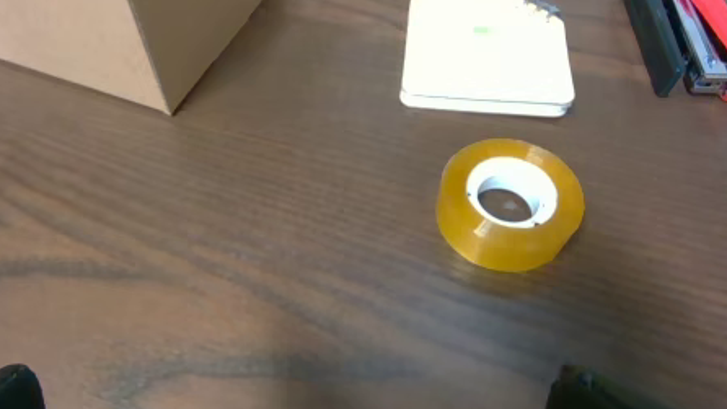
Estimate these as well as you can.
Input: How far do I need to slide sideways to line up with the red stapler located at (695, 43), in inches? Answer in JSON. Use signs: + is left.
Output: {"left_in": -8}
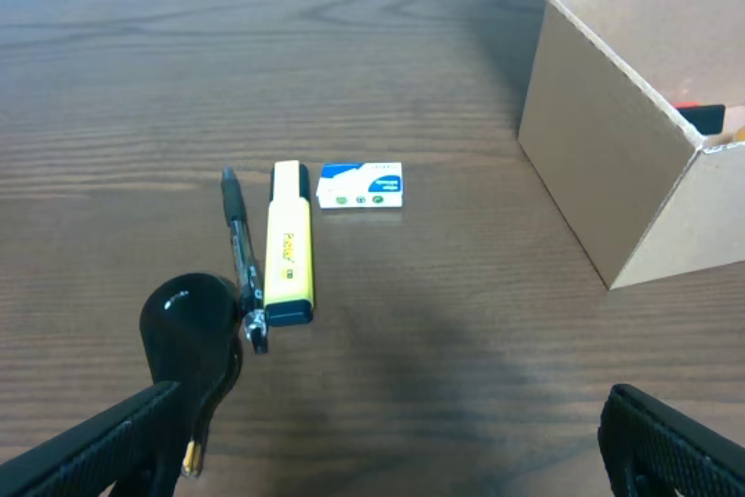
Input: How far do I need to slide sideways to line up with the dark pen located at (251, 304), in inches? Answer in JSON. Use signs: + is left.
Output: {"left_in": 3}
